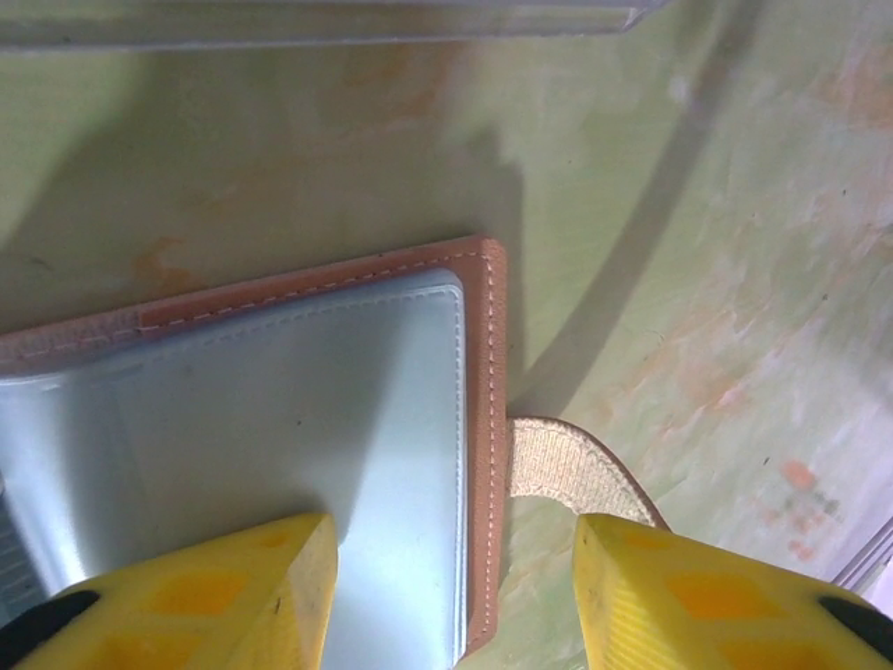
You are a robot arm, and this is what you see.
Counting only the direction the gripper points, the tan-brown leather cover at (476, 258) is ahead of the jaw tips by 22 mm.
The in-plane displacement between the gripper axis and the tan-brown leather cover at (476, 258) amounts to 4 mm right and 37 mm up.
